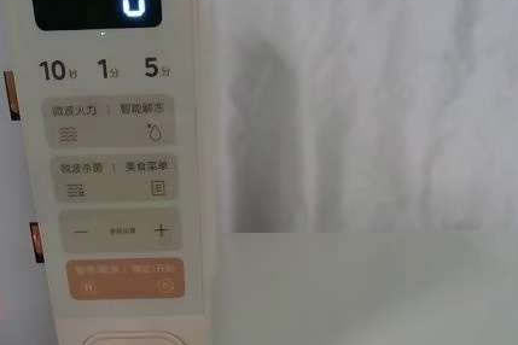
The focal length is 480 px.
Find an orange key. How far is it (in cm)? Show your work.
Position in the image: (126, 278)
Opposite edges: (68, 280), (184, 277)
Span in pixels = √((184 - 68)² + (280 - 277)²) = 116 px
Actual span ≈ 5.9 cm
Distance from the camera = focal length · actual span / span in pixels = 480 · 5.9 / 116 = 24.4 cm
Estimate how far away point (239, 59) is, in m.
0.528
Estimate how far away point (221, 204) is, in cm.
59.4
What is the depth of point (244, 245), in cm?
48.0
